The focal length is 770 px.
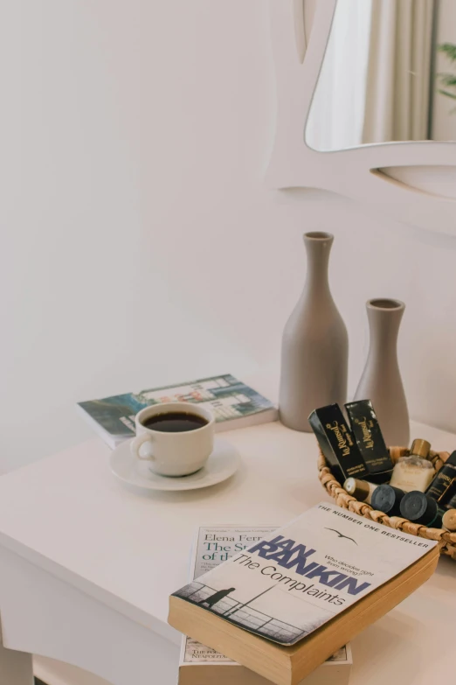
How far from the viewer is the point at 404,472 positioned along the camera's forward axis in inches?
33.4

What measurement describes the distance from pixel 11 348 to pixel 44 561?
3.85ft

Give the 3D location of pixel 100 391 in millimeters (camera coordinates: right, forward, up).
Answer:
(-279, 1692, -108)

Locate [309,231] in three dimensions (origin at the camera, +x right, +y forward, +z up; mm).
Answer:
(130, 1223, 176)

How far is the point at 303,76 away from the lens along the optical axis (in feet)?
3.73

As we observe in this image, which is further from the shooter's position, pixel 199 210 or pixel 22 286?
pixel 22 286

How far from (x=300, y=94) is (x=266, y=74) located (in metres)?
0.09

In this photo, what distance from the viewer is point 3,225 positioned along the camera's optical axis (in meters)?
1.83

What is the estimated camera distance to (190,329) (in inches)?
57.6

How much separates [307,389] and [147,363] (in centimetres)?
60

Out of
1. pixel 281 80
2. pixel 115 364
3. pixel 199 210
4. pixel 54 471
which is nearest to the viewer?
pixel 54 471

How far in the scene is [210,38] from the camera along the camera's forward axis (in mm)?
1272

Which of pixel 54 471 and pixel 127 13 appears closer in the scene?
pixel 54 471

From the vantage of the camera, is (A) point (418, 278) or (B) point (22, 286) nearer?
(A) point (418, 278)

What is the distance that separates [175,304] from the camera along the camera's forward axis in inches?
58.1

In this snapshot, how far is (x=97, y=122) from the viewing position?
1.53 m

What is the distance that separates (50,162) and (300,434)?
0.93 m

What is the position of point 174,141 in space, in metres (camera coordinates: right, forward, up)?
(-0.10, 1.38, 0.36)

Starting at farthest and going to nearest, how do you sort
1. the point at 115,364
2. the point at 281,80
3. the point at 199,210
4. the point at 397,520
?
the point at 115,364 → the point at 199,210 → the point at 281,80 → the point at 397,520

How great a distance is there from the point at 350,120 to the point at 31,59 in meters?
0.86

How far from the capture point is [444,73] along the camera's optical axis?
0.97m

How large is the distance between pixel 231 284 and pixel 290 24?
441mm

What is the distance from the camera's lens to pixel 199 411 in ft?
3.16
